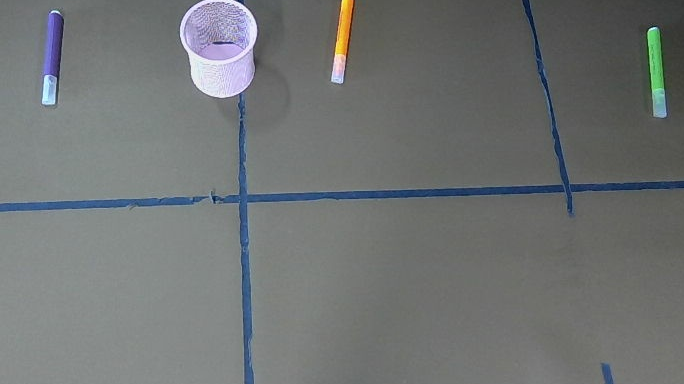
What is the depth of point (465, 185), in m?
0.851
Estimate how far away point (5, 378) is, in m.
0.746
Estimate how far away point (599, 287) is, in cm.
80.9
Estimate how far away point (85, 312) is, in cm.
77.5
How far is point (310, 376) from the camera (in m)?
0.755
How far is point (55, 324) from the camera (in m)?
0.770
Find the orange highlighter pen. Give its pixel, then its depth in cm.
(346, 7), 94.8 cm
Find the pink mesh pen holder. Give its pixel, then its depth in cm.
(218, 34), 91.1 cm
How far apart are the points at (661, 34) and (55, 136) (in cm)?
82.1
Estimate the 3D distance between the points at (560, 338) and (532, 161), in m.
0.216
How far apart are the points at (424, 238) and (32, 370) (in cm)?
46.4
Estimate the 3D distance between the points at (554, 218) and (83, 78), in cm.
61.8
